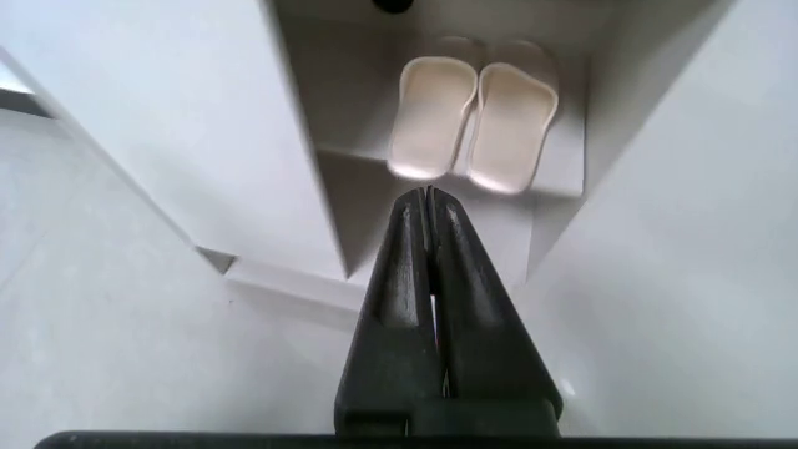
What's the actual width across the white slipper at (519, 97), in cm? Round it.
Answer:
9 centimeters.
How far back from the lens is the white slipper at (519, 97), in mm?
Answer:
503 millimeters.
